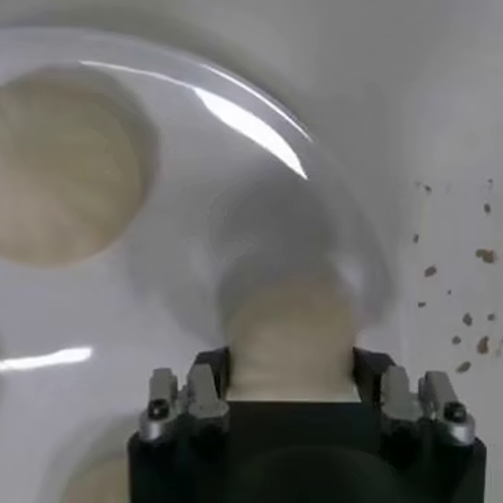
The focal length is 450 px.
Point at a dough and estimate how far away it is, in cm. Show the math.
Pixel: (41, 163)
Edge pixels: (6, 85), (76, 260)
Apparent span = √((76 - 6)² + (260 - 85)²) = 188 px
Physical span ≈ 8.1 cm
Depth = focal length × physical span / apparent span = 450 × 8.1 / 188 = 19.4 cm
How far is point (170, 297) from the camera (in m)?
0.227
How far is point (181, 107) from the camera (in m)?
0.218
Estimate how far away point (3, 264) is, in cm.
20.9
